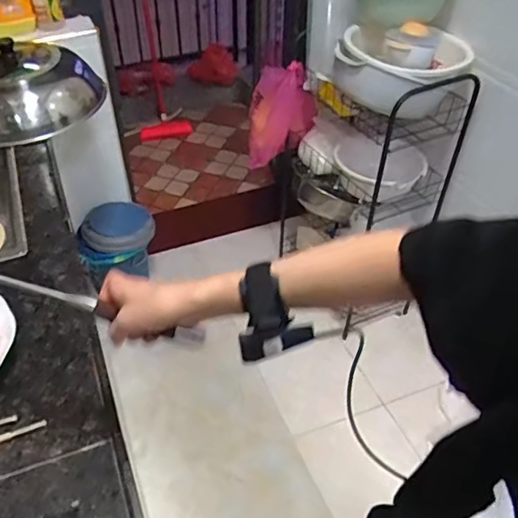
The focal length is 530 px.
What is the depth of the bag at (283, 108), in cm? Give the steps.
Edges: (268, 65), (264, 166)
Actual size ≈ 31.9 cm
Apparent size = √((268 - 264)² + (166 - 65)²) = 101 px
Depth = focal length · actual size / apparent size = 530 · 31.9 / 101 = 167.4 cm
